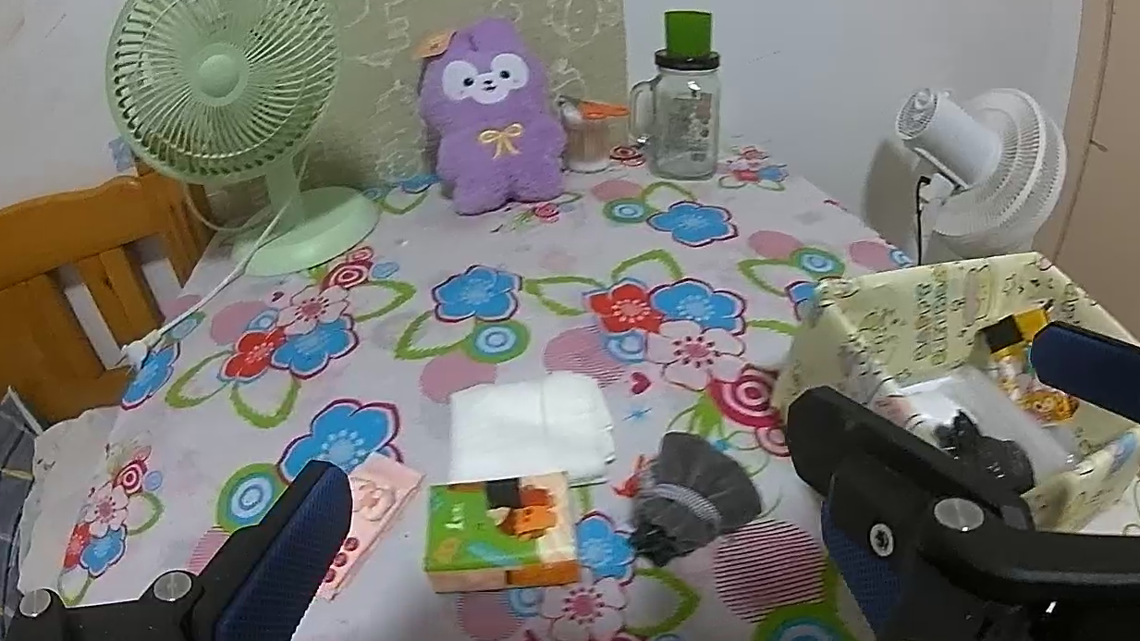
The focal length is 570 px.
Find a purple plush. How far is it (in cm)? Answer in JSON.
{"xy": [491, 120], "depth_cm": 55.0}
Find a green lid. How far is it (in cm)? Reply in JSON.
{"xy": [688, 34], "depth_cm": 54.1}
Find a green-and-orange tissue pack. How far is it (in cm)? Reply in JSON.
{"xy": [499, 525], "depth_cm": 24.9}
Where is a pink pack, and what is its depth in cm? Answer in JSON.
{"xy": [368, 511], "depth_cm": 27.5}
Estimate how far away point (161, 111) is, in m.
0.351
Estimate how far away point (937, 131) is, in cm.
65.6
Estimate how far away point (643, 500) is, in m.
0.252
